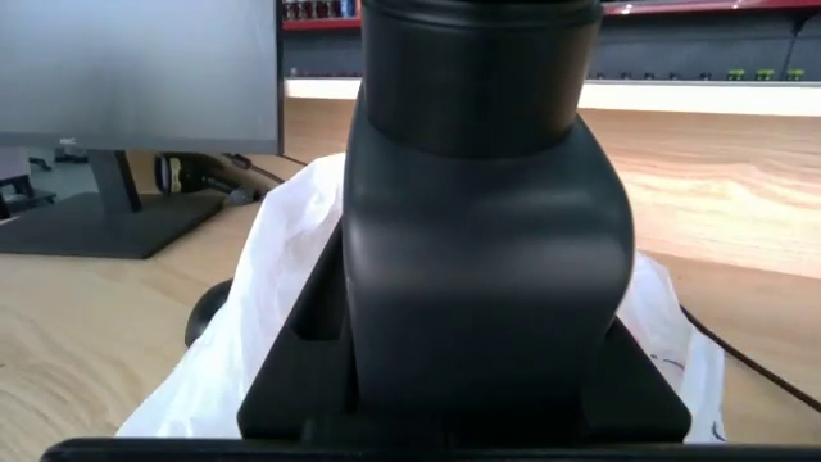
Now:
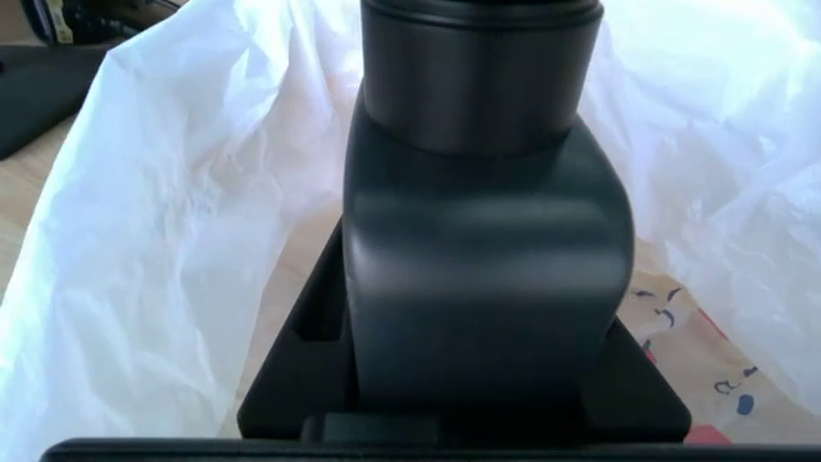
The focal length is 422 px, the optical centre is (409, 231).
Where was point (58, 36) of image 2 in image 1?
[172, 188]
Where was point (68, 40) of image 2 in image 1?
[177, 190]
